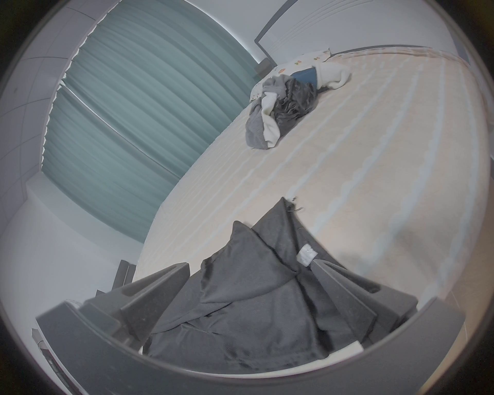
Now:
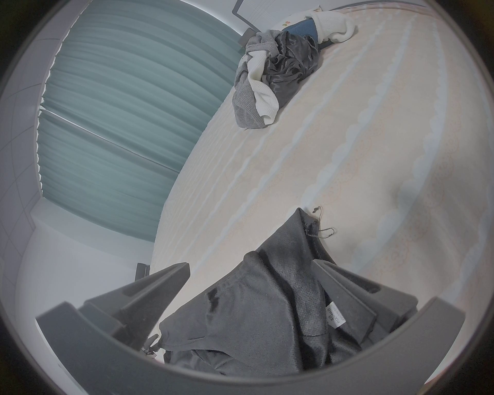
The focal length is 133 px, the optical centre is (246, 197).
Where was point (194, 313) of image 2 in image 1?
[192, 286]
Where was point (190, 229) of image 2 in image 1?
[193, 222]
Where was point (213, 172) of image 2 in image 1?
[221, 178]
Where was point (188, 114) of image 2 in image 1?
[199, 126]
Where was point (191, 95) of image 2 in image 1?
[204, 109]
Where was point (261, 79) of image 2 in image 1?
[270, 114]
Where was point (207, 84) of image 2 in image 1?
[220, 102]
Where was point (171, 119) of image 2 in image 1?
[182, 127]
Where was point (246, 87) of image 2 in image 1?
[259, 117]
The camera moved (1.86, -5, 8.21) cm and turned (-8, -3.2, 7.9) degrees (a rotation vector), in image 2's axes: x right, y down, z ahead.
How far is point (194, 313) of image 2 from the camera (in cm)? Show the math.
Same point in image 1: (192, 286)
Lens distortion: too large to triangulate
Depth ≈ 19.0 cm
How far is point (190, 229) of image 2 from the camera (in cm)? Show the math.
Same point in image 1: (193, 222)
Lens distortion: small
With the camera's turn undone = (193, 222) rotated by (8, 3.2, -7.9) degrees = (205, 209)
Disparity in y = 209 − 229 = -20 px
Pixels from centre = 209 − 197 = 12 px
Depth = (focal length × move down − pixels from centre × move ahead) ÷ disparity = (133 × (-5) − 12 × 8.21) ÷ (-20) = (-665 − 98.52) ÷ (-20) = -763.52 ÷ (-20) = 38.2 cm
